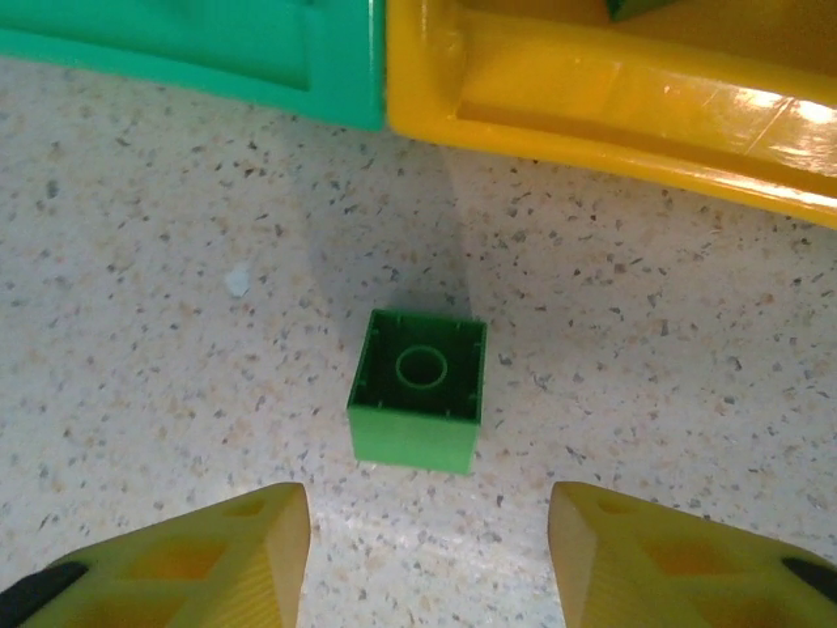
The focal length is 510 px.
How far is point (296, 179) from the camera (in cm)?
14.6
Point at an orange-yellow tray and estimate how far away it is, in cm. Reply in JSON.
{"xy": [708, 97], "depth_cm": 9.6}
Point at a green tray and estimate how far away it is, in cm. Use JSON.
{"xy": [306, 58], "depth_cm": 10.6}
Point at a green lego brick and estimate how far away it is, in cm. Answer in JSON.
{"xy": [416, 391], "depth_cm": 12.7}
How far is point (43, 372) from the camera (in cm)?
15.9
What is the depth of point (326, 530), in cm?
15.7
